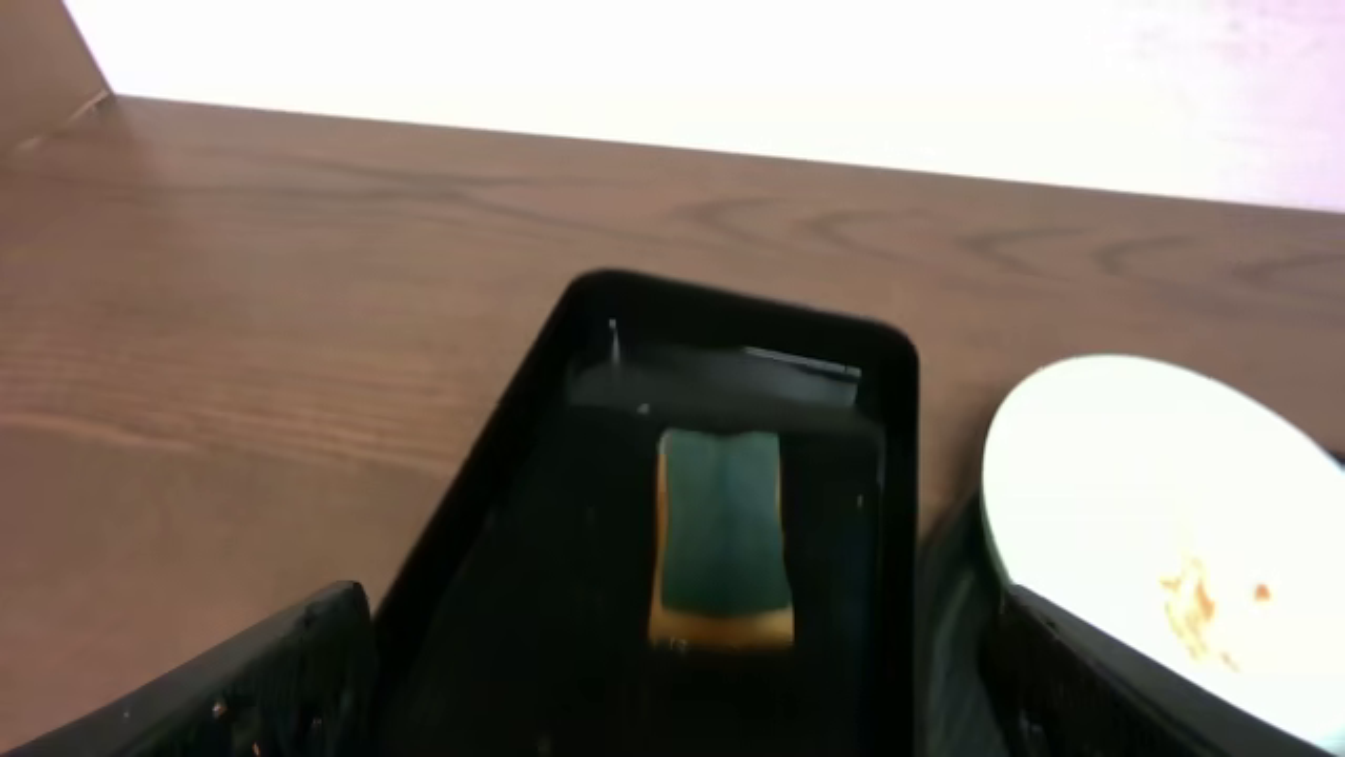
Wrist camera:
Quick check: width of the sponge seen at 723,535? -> 49 millimeters
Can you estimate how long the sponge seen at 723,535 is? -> 89 millimeters
